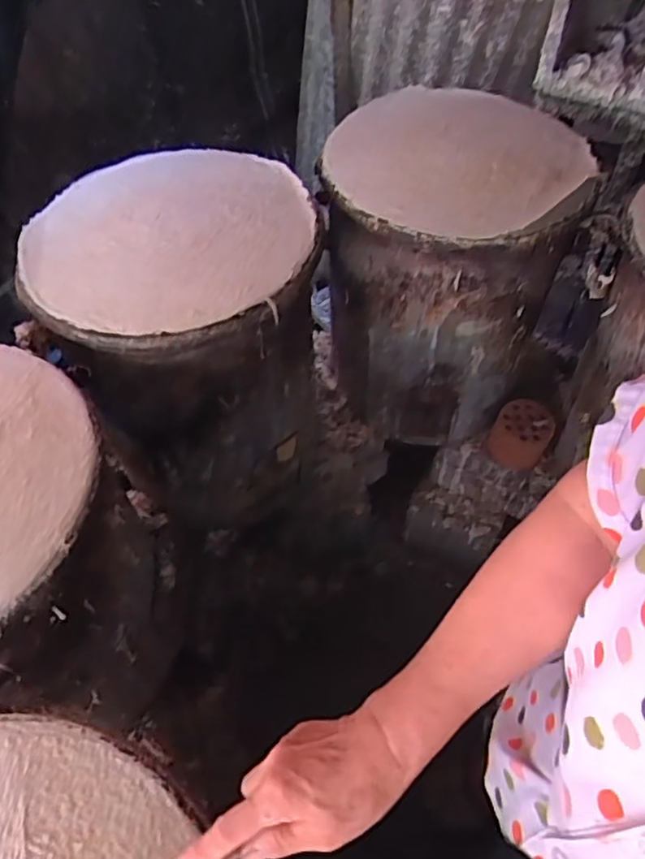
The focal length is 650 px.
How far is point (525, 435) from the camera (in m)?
1.125
